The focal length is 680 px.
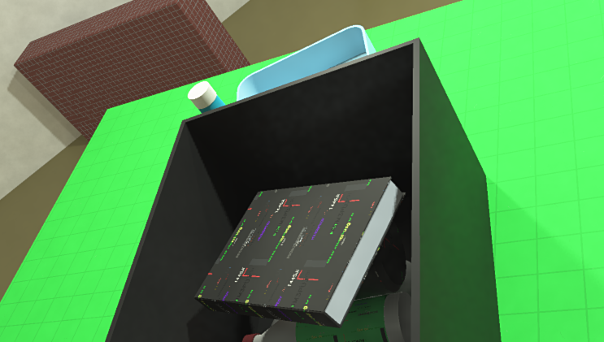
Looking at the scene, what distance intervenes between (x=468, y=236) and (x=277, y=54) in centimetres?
221.6

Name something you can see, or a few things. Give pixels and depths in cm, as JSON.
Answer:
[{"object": "book", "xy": [302, 252], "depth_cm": 61.5}]

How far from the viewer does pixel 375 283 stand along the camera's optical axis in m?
0.654

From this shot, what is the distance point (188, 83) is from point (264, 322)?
1932 millimetres

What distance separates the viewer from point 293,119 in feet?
2.553

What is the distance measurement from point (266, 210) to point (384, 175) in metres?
0.183

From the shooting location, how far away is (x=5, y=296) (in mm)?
1166

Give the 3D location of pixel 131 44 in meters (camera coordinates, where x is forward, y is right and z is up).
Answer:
(2.548, -0.645, 0.479)

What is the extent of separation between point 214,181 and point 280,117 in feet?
0.398

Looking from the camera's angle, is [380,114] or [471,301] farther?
[380,114]

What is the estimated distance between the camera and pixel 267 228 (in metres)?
0.688

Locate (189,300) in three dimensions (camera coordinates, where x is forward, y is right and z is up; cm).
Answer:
(72.3, -12.0, -13.9)

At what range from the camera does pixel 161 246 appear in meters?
0.704

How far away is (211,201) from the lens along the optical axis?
31.87 inches

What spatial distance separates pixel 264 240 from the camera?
676 millimetres

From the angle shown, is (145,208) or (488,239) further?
(145,208)

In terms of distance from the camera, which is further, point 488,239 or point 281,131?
point 281,131

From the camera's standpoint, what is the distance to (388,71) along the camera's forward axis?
71.2cm
